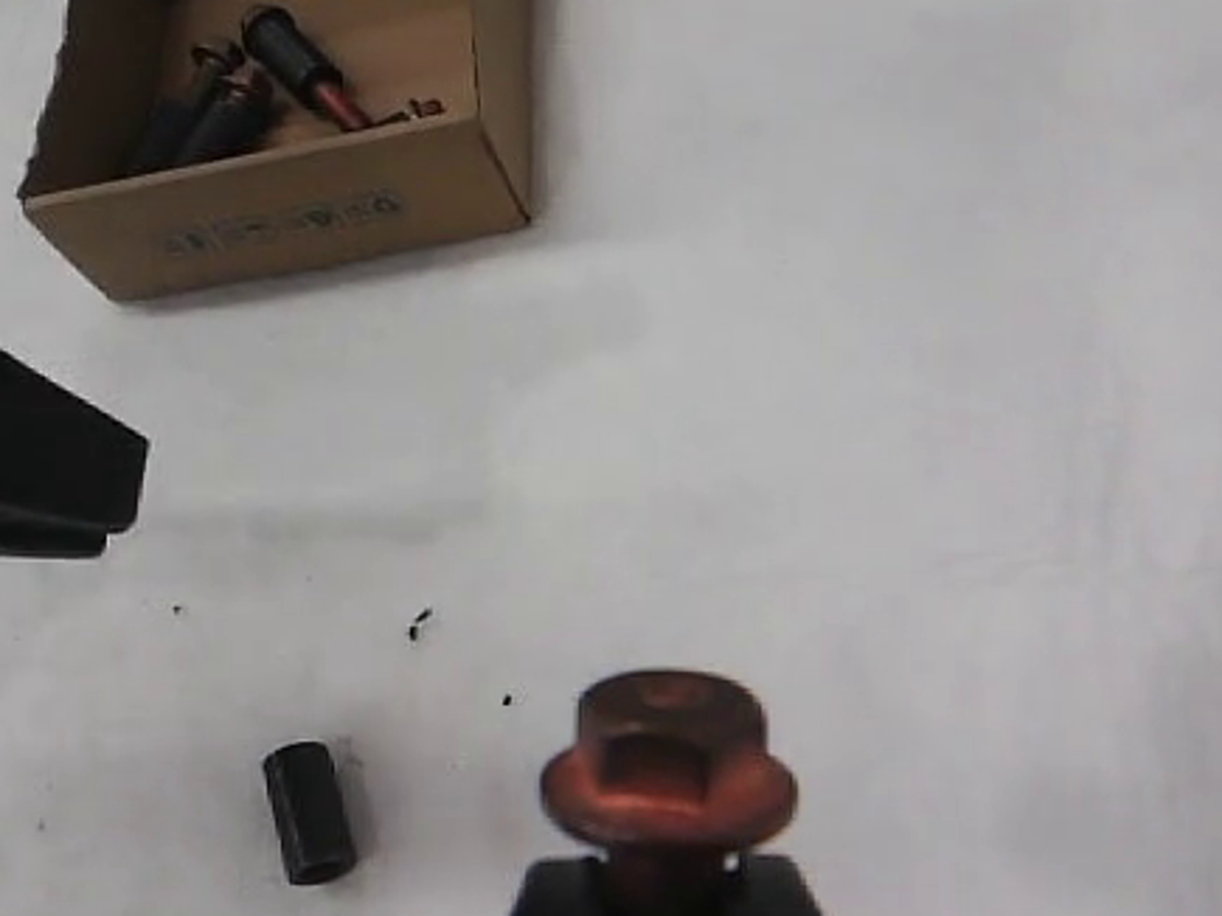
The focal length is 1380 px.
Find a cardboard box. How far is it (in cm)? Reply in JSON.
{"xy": [419, 4], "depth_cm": 48.2}
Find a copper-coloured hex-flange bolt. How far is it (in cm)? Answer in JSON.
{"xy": [669, 782], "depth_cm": 10.0}
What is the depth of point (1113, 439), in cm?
36.3
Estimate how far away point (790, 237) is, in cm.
41.3
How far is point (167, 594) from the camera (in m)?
0.406
